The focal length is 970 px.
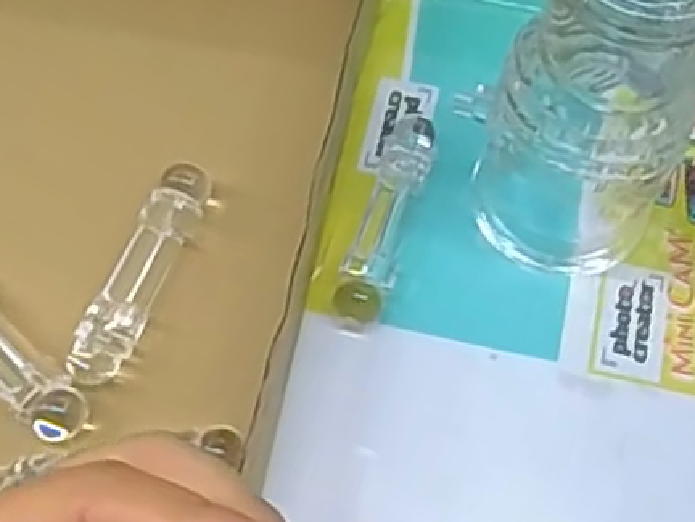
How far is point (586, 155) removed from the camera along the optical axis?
32.4 centimetres

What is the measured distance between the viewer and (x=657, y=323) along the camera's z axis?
406 mm

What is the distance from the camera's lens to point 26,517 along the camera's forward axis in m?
0.193

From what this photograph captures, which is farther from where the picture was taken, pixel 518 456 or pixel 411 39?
pixel 411 39

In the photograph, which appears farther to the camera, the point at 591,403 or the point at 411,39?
the point at 411,39

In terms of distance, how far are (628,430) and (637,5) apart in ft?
0.586

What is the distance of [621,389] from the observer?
0.396 m

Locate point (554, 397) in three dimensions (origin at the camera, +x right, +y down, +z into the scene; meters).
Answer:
(0.085, 0.056, 0.397)

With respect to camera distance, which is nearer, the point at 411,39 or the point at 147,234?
the point at 147,234

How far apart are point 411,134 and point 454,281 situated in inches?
2.64

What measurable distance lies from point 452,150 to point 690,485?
0.569 ft

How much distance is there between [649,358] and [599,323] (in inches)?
1.00

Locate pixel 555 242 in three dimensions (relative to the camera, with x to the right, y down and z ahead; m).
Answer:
(0.091, -0.008, 0.419)

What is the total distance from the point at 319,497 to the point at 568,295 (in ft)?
0.433

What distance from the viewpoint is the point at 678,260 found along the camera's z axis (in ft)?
1.359

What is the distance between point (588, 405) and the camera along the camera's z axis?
395 millimetres

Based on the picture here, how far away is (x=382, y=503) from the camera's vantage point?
0.390m

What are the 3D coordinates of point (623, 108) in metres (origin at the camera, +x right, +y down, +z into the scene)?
(0.090, -0.050, 0.308)

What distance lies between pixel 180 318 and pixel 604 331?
17.8cm

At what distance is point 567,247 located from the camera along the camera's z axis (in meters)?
0.417

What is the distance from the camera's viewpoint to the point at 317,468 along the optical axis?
0.394 meters
